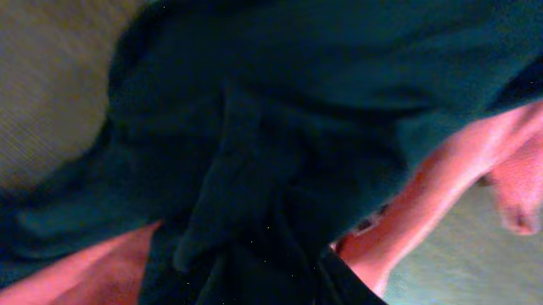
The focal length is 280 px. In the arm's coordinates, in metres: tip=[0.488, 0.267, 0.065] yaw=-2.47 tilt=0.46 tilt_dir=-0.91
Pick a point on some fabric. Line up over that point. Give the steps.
Fabric: pixel (493, 152)
Spot straight below the gripper: (269, 244)
Error right in the picture ≈ 0.106 m
Error up in the picture ≈ 0.035 m
Picture right, in the arm's axes = (cos(yaw), sin(yaw)) = (cos(-2.47), sin(-2.47)) = (-0.783, -0.622)
Picture up, in the arm's axes = (-sin(yaw), cos(yaw)) = (0.622, -0.783)
Move = error right × picture right + error up × picture up = 0.106 × (-0.783, -0.622) + 0.035 × (0.622, -0.783) = (-0.061, -0.093) m
Target = tip + move = (0.488, 0.267) + (-0.061, -0.093) = (0.427, 0.174) m
Distance to move = √((-0.061)² + (-0.093)²) = 0.111 m
Lined up already (within 0.02 m)? 0.111 ≥ 0.02, so no
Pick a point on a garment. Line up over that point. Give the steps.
Garment: pixel (287, 101)
Spot straight below the gripper: (269, 244)
Error right in the picture ≈ 0.008 m
Error up in the picture ≈ 0.058 m
Picture right, in the arm's axes = (cos(yaw), sin(yaw)) = (cos(-2.47), sin(-2.47)) = (-0.783, -0.622)
Picture up, in the arm's axes = (-sin(yaw), cos(yaw)) = (0.622, -0.783)
Move = error right × picture right + error up × picture up = 0.008 × (-0.783, -0.622) + 0.058 × (0.622, -0.783) = (0.030, -0.050) m
Target = tip + move = (0.488, 0.267) + (0.030, -0.050) = (0.518, 0.217) m
Distance to move = √(0.030² + (-0.050)²) = 0.058 m
Lined up already (within 0.02 m)? 0.058 ≥ 0.02, so no
